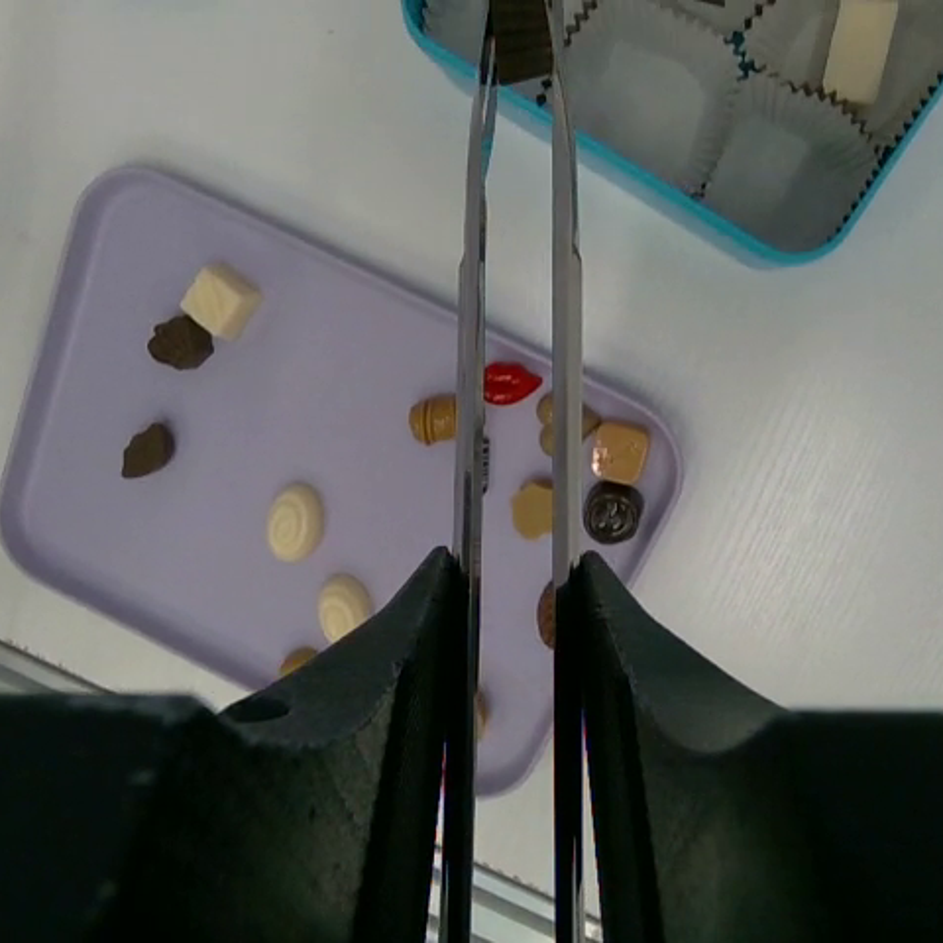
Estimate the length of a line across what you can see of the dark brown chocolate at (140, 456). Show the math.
Real size ~ 2.9 cm
Edges: (122, 469), (171, 436)
Size in the image = sqrt((171 - 122)**2 + (469 - 436)**2) = 59 px
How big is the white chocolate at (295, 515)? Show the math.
Real size ~ 3.7 cm
Edges: (295, 484), (295, 560)
Size in the image = 560 - 484 = 76 px
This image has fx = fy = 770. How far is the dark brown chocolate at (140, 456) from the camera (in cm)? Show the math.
Depth = focal length * real size / size in the image = 770 * 2.9 / 59 = 37.8 cm
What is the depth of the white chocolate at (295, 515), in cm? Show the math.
Depth = focal length * real size / size in the image = 770 * 3.7 / 76 = 37.5 cm
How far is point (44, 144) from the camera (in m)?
0.36
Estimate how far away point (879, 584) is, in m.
0.35
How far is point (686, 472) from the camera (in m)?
0.35
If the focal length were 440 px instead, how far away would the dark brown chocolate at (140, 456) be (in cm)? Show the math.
Depth = focal length * real size / size in the image = 440 * 2.9 / 59 = 21.6 cm
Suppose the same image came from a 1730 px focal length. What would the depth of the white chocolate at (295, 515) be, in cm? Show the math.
Depth = focal length * real size / size in the image = 1730 * 3.7 / 76 = 84.2 cm
